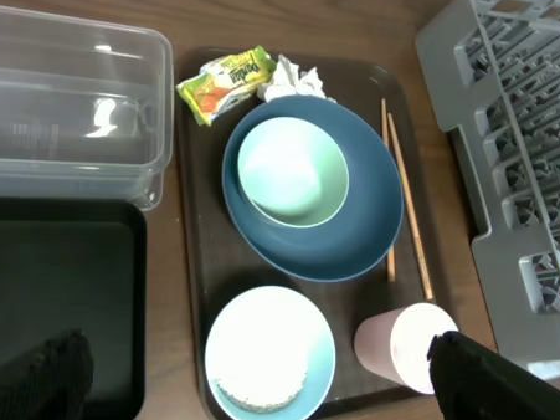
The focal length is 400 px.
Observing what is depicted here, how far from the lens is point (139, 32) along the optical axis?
12.87 inches

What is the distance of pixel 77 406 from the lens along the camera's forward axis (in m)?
0.089

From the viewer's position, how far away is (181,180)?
412mm

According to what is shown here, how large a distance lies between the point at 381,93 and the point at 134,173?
1.192 feet

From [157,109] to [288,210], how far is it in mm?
173

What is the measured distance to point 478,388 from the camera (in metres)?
0.077

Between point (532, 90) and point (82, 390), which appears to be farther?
point (532, 90)

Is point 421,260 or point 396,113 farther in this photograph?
point 396,113

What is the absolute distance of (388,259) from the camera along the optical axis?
0.470 m

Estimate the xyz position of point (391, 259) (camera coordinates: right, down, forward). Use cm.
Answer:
(12.8, 5.6, 47.1)

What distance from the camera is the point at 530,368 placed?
0.462 meters

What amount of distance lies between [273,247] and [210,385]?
0.148m

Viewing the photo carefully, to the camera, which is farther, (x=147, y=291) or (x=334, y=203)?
(x=334, y=203)

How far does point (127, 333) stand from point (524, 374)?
349 millimetres

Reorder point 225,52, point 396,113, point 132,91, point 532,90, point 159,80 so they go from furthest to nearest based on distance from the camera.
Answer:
point 532,90 → point 396,113 → point 225,52 → point 132,91 → point 159,80

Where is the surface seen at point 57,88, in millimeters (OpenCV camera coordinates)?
(-223, -121, 391)

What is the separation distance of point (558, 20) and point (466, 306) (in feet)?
1.496

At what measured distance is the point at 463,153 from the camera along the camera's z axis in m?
0.531

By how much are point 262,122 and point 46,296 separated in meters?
0.260

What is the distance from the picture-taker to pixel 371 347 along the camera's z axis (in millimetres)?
389

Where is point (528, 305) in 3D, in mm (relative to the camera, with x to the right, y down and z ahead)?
(275, 105, 457)

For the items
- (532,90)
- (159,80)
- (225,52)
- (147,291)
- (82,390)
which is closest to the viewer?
(82,390)

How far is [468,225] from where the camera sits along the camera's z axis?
531 mm
